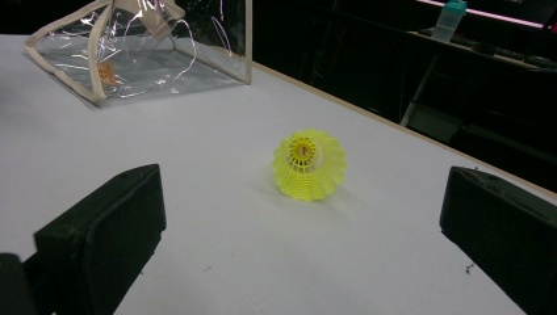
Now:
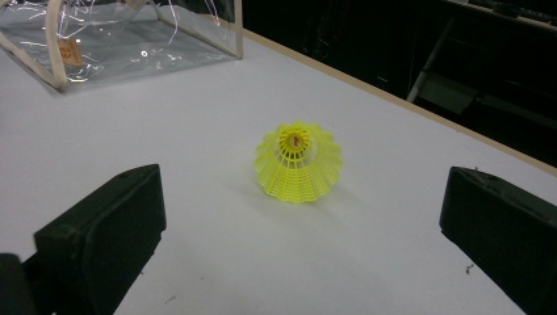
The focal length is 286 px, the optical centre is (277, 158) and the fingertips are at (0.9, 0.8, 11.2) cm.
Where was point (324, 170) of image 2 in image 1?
[330, 172]
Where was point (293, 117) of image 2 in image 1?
[302, 128]
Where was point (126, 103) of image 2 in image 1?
[153, 117]
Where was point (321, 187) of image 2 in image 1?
[327, 187]
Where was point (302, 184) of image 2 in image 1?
[311, 185]
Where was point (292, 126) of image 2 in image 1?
[303, 135]
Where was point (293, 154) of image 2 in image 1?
[302, 161]
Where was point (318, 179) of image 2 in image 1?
[325, 180]
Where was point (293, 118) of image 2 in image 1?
[304, 127]
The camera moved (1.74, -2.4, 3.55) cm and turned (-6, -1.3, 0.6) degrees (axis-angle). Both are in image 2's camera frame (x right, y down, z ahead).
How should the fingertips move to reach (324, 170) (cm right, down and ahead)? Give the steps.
Same point in image 1: (330, 172)
Lens distortion: small
Corrected for the turn = (330, 172) rotated by (6, 1.3, -0.6) degrees = (337, 141)
Disparity in y = 141 - 170 = -29 px
Pixels from centre = 141 - 158 = -17 px
Depth = (focal length * move down - pixels from centre * move ahead) / disparity = (286 * (-2.4) - (-17) * 3.55) / (-29) = (-686.4 - (-60.35)) / (-29) = -626.05 / (-29) = 21.6 cm
Right of the camera = (x - centre x) * depth / focal length = (324 - 277) * 21.6 / 286 = 3.5 cm
Down from the camera = (y - centre y) * depth / focal length = (170 - 158) * 21.6 / 286 = 0.9 cm
Offset = (right, down, depth) - fingertips = (3.5, 0.9, 21.6) - (0.9, 0.8, 11.2) = (2.6, 0.1, 10.4) cm
Between the fingers? no
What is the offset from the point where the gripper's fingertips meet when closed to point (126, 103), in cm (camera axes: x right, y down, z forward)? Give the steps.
Same point in image 1: (153, 117)
Lens distortion: small
Corrected for the turn = (153, 117) rotated by (6, 1.3, -0.6) degrees = (158, 88)
Disparity in x = 158 - 126 = 32 px
Pixels from centre = 158 - 277 = -119 px
Depth = (focal length * move right - pixels from centre * move ahead) / disparity = (286 * 1.74 - (-119) * 3.55) / 32 = (497.64 - (-422.45)) / 32 = 920.09 / 32 = 28.8 cm
Right of the camera = (x - centre x) * depth / focal length = (126 - 277) * 28.8 / 286 = -15.2 cm
Down from the camera = (y - centre y) * depth / focal length = (103 - 158) * 28.8 / 286 = -5.5 cm
Offset = (right, down, depth) - fingertips = (-15.2, -5.5, 28.8) - (0.9, 0.8, 11.2) = (-16.1, -6.3, 17.6) cm
Between the fingers? no
